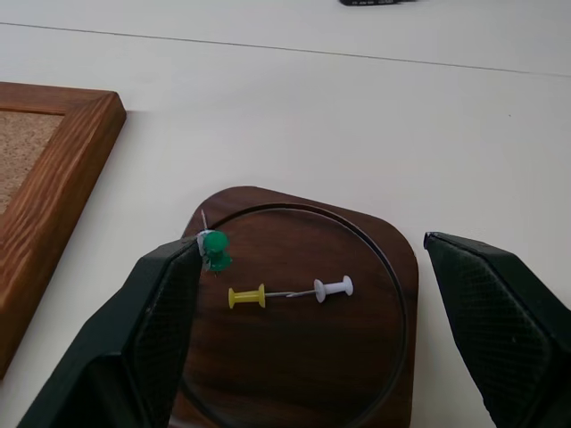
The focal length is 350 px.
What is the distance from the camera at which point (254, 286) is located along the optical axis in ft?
0.42

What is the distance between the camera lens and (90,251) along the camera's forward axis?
0.14 meters

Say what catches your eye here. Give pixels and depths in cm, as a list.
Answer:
- green pushpin [216, 250]: 10.1 cm
- dark brown tray [294, 374]: 11.2 cm

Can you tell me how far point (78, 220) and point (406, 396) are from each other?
0.470 feet

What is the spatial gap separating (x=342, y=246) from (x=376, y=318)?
0.03 m

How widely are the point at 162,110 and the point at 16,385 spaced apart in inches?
5.52

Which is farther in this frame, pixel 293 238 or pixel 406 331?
pixel 293 238

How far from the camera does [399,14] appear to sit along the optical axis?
28.1 centimetres

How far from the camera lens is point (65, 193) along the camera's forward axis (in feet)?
0.47

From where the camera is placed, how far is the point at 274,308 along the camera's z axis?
123 mm

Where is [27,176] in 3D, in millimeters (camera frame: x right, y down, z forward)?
(-106, -15, 145)

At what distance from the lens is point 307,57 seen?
0.767 ft

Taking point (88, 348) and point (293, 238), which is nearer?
point (88, 348)

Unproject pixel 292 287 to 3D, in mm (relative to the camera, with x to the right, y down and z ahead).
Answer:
(4, 27, 128)

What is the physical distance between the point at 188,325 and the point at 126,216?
0.09 meters

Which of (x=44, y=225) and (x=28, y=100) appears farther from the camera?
(x=28, y=100)

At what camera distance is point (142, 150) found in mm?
175

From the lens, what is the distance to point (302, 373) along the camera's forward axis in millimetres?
112
